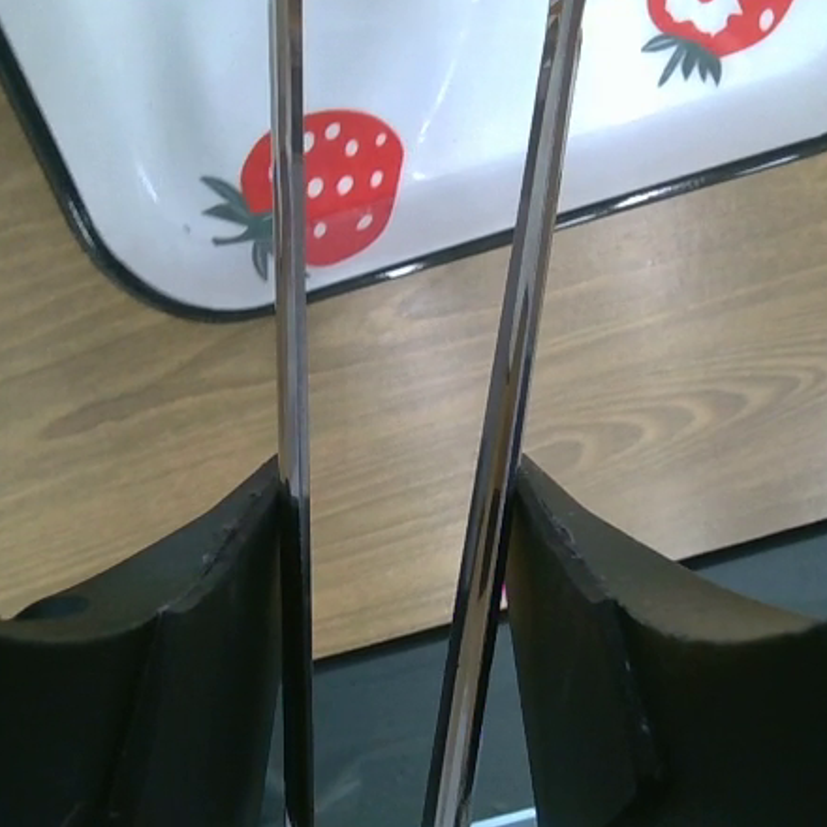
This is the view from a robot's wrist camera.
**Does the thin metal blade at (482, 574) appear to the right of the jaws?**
Yes.

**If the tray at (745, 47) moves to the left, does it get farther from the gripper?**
No.

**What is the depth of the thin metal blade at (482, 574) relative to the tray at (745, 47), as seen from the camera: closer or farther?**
Closer.

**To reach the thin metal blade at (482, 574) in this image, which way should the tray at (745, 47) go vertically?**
Down.

